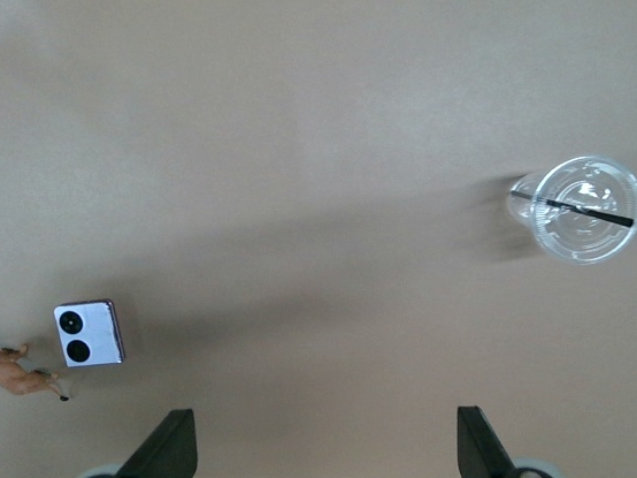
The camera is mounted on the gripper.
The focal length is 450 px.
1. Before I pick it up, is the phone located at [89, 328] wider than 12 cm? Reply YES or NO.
NO.
